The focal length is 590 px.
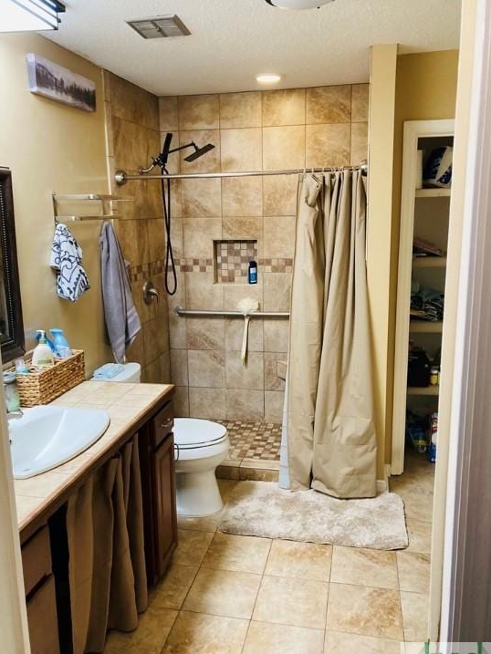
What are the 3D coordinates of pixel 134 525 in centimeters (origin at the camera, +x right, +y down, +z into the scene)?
(-43, 78, 228)

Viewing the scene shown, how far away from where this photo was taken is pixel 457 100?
878mm

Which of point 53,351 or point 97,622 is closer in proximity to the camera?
point 97,622

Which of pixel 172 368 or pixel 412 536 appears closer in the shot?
pixel 412 536

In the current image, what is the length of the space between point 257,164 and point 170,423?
2103mm

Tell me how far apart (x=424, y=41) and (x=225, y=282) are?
2.05m

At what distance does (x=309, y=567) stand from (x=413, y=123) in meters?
2.33

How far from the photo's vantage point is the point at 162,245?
4.17 meters

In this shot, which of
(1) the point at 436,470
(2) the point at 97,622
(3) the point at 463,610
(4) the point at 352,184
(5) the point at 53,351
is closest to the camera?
(3) the point at 463,610

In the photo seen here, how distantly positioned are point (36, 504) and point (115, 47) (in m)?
2.17

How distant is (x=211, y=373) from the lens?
172 inches

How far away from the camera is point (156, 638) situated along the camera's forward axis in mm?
2248

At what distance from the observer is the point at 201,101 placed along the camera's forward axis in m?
3.99

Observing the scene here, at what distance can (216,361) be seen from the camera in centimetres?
435

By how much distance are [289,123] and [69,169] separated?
1657mm

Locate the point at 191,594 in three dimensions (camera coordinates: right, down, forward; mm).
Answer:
(-235, 1157, 2513)

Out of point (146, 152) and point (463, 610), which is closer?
point (463, 610)

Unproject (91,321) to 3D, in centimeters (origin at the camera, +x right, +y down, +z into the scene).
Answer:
(-81, -3, 308)

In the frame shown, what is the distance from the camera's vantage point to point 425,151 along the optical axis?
3612 mm

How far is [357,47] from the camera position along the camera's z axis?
293 centimetres

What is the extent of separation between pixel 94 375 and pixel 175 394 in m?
1.54

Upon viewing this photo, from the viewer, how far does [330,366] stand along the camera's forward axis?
127 inches

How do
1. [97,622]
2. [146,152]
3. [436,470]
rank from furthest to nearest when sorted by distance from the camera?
1. [146,152]
2. [97,622]
3. [436,470]
